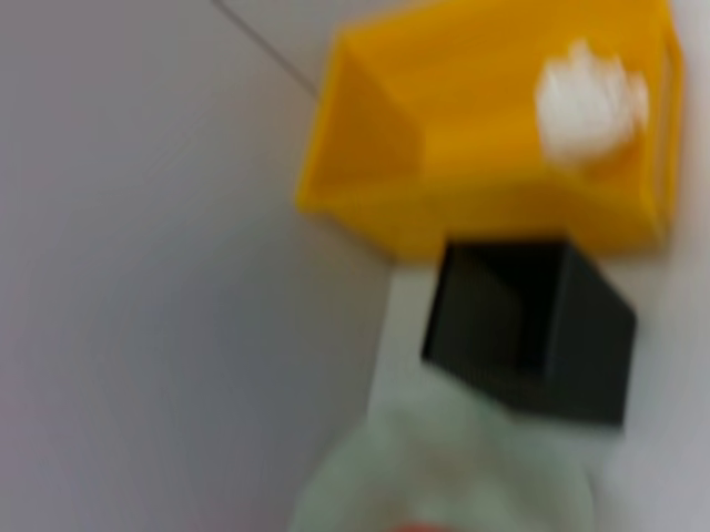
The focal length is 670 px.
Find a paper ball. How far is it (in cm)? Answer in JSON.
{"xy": [589, 98], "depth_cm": 43.0}
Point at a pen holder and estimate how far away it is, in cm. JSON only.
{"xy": [529, 327], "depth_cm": 44.5}
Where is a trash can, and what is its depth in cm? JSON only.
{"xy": [466, 211], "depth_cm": 41.1}
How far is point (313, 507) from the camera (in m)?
0.458
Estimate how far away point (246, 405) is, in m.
0.421
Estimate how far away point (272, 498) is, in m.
0.436
